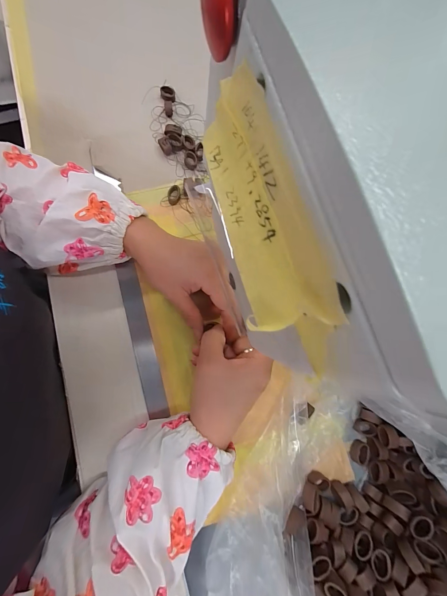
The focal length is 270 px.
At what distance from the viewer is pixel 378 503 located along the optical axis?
0.281 meters

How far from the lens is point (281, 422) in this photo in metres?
0.289

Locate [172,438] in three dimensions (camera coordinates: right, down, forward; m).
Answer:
(-0.042, 0.107, 0.212)

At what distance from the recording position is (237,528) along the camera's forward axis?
0.860 feet

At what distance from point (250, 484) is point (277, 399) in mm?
82

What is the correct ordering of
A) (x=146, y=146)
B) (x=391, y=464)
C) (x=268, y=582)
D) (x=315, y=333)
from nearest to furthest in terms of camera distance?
(x=315, y=333), (x=268, y=582), (x=391, y=464), (x=146, y=146)

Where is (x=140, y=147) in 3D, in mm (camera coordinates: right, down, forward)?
(-107, -192, 320)

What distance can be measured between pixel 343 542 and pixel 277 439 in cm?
9.5

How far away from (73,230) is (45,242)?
2.8 cm

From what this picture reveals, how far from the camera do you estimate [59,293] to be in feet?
0.918

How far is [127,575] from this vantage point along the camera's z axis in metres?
0.188

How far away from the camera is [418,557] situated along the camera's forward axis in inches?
10.05

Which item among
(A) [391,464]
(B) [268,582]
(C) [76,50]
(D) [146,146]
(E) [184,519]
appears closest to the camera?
(E) [184,519]

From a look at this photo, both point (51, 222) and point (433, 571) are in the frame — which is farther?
point (433, 571)

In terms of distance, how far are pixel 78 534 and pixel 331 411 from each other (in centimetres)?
24.8

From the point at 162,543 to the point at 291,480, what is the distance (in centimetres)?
12.8

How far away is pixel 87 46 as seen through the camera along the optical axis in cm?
45.6

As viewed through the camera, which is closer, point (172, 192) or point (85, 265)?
point (85, 265)

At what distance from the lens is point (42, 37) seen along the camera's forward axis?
42.7 cm

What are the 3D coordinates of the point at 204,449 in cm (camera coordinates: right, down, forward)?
(-1.7, 11.2, 20.8)

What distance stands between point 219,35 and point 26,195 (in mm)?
230

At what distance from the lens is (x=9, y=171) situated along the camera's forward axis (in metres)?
0.228

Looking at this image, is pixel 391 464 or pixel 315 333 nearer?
pixel 315 333
